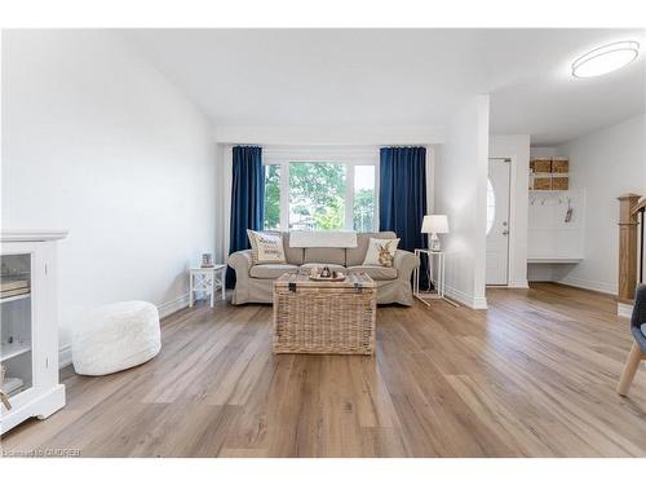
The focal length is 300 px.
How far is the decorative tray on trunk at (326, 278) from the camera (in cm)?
231.4
